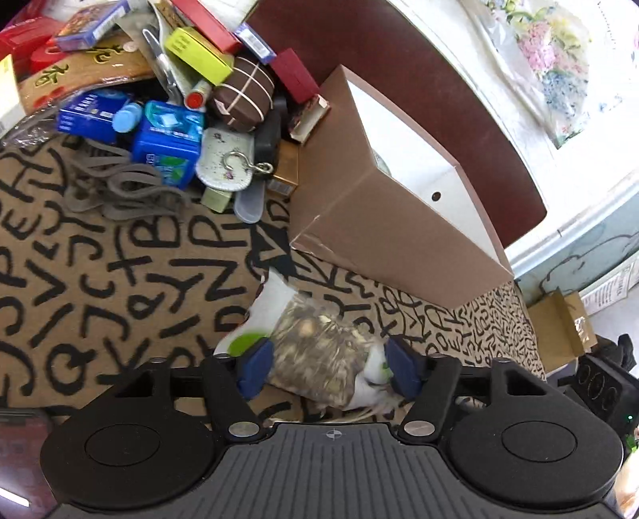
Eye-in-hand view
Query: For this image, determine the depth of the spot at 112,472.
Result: In camera coordinates, the spot at 112,472 has a depth of 3.8 centimeters.
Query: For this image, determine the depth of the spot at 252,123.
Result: In camera coordinates, the spot at 252,123 has a depth of 24.7 centimeters.
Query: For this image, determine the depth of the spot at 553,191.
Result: In camera coordinates, the spot at 553,191 has a depth of 66.4 centimeters.
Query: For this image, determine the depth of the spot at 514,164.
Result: In camera coordinates, the spot at 514,164 has a depth of 53.9 centimeters.
